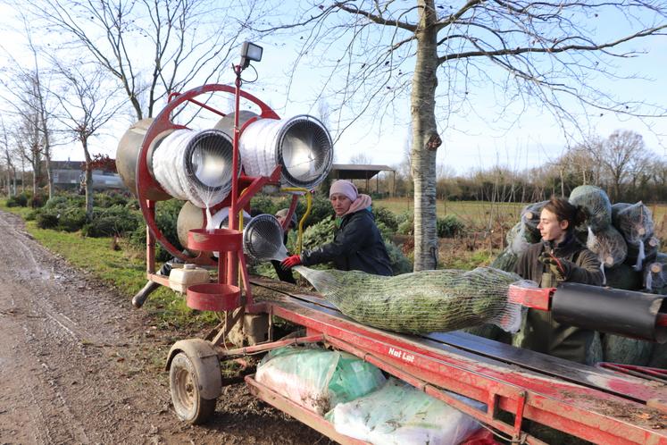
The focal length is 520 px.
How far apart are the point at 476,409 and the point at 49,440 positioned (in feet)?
9.93

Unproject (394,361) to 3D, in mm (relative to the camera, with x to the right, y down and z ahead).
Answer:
(340, 777, 2889)

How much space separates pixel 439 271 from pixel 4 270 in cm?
986

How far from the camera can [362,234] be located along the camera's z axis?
4.16 metres

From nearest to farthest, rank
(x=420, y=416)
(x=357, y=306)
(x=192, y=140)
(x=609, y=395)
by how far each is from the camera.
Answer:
(x=609, y=395)
(x=420, y=416)
(x=357, y=306)
(x=192, y=140)

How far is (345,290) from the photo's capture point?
3355 millimetres

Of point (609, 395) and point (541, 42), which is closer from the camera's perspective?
point (609, 395)

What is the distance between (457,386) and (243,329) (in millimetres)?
2160

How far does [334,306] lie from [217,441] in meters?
1.27

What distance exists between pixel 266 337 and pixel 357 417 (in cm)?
154

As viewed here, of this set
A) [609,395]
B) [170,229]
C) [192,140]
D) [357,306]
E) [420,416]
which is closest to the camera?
[609,395]

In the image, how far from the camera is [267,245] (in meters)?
4.13

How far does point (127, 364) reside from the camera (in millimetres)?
5230

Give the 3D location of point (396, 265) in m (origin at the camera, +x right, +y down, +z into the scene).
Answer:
(0.91, 0.62, 7.43)

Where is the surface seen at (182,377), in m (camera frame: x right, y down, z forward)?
(-1.18, 1.22, 4.05)

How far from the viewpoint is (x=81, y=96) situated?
14688mm

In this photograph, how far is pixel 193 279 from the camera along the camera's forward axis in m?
4.19

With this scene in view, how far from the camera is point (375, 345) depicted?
2.96 metres

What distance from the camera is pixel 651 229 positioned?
4051 millimetres

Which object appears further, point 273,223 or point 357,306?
point 273,223

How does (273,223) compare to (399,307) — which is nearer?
(399,307)

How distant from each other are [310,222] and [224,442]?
990 centimetres

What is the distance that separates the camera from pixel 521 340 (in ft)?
12.0
